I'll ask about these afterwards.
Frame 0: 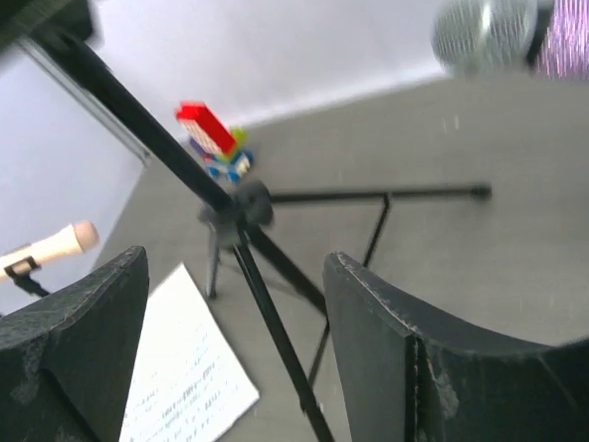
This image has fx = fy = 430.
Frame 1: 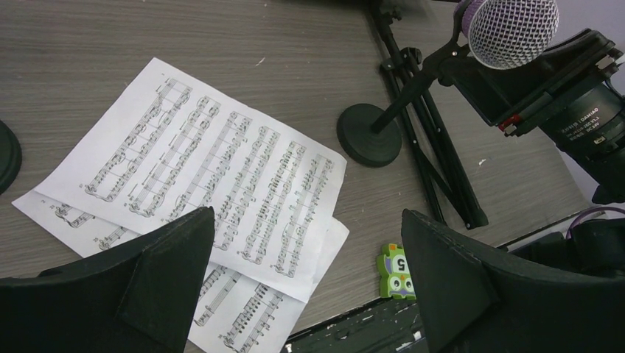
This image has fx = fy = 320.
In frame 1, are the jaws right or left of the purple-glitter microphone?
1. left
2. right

1. left

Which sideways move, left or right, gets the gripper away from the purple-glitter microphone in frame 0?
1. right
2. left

2. left

